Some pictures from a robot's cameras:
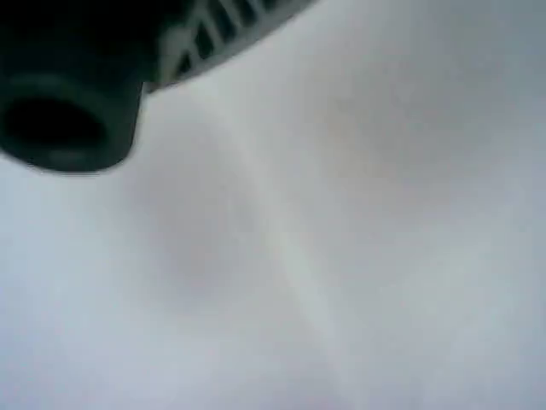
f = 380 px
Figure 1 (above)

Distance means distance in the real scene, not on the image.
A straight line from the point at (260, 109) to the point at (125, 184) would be 8 cm long.
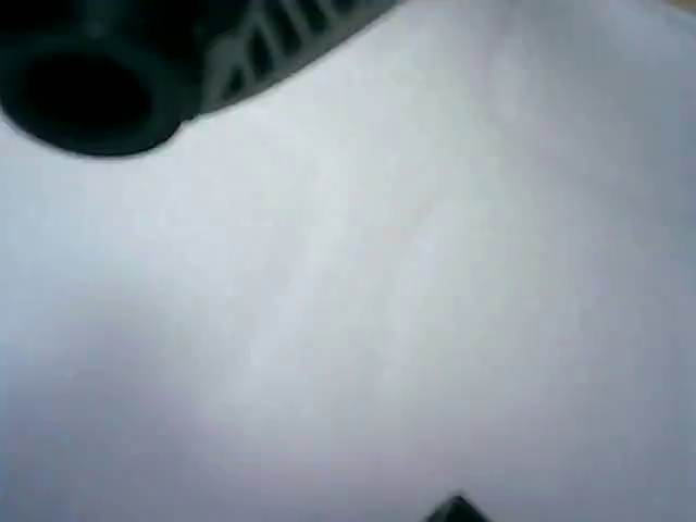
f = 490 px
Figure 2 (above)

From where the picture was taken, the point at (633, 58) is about 15 cm away.
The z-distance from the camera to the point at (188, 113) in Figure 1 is 20 cm.
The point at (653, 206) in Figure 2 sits 17 cm from the camera.
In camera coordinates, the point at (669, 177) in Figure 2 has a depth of 17 cm.
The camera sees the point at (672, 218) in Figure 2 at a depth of 17 cm.
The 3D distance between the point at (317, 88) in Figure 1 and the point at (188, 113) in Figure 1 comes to 7 cm.
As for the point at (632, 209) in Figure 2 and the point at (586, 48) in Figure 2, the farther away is the point at (632, 209) in Figure 2.
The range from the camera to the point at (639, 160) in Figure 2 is 16 cm.
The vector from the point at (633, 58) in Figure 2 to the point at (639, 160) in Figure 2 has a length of 3 cm.
